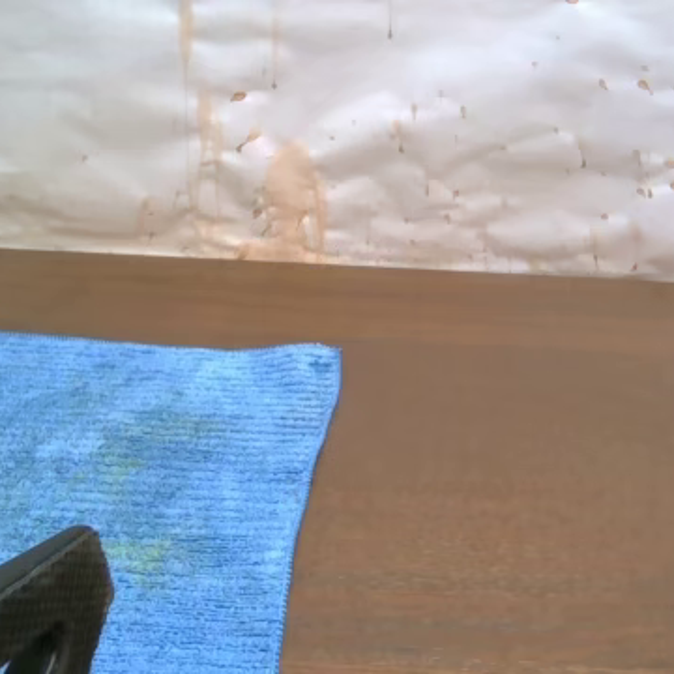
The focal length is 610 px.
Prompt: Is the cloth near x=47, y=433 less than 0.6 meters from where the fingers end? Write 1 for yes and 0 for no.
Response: 1

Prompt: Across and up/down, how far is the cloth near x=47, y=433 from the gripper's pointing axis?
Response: left by 0.223 meters, down by 0.144 meters

